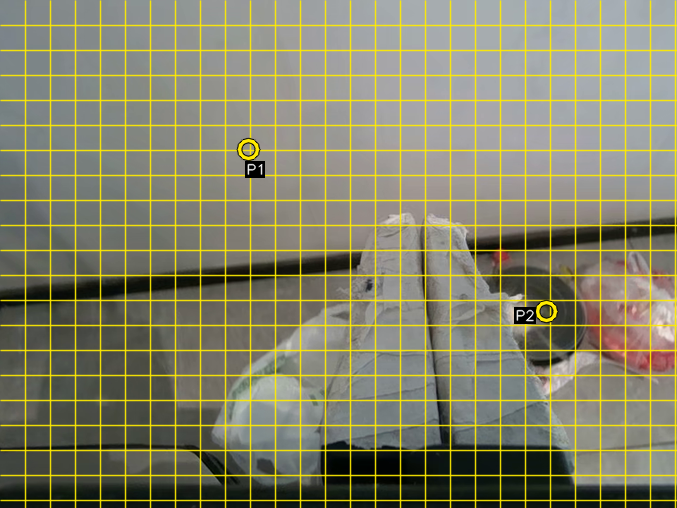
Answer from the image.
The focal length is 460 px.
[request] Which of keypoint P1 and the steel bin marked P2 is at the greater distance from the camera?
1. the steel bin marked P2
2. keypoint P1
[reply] 1.
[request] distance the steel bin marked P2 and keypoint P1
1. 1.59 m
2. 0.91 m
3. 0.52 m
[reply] 3.
